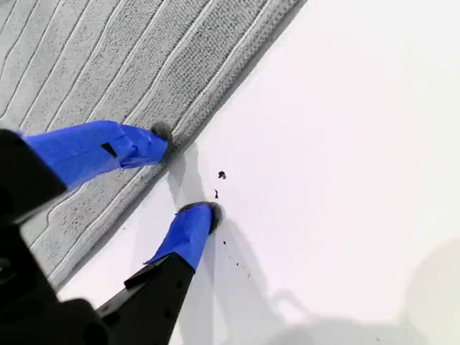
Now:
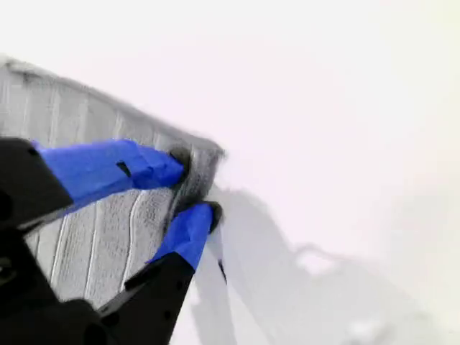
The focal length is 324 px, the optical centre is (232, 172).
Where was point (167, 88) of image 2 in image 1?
out of view
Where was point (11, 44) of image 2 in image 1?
out of view
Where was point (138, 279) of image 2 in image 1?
on the gripper
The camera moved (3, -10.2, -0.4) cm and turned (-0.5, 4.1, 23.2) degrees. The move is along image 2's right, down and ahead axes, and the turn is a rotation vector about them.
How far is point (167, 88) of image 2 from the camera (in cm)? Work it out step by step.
In image 1: out of view, so can't triangulate
Estimated depth: about 15.1 cm
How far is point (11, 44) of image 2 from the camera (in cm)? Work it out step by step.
In image 1: out of view, so can't triangulate
Estimated depth: about 19.7 cm
